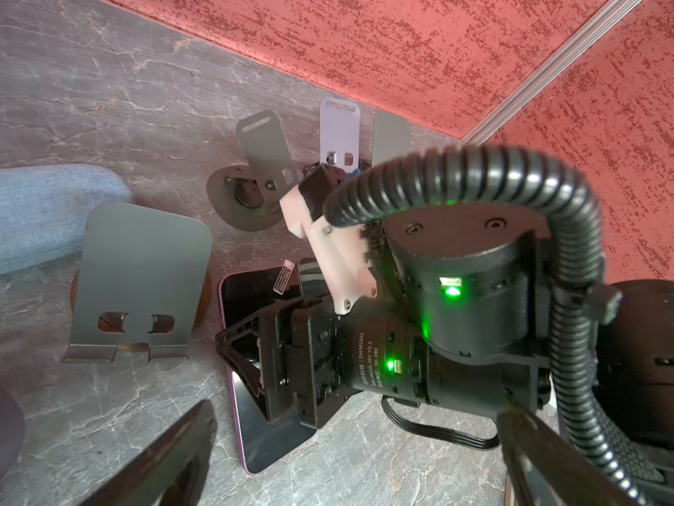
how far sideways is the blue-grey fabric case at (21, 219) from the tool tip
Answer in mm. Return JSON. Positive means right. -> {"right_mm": -225}
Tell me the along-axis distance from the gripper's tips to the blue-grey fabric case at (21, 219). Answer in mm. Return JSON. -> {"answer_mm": 122}
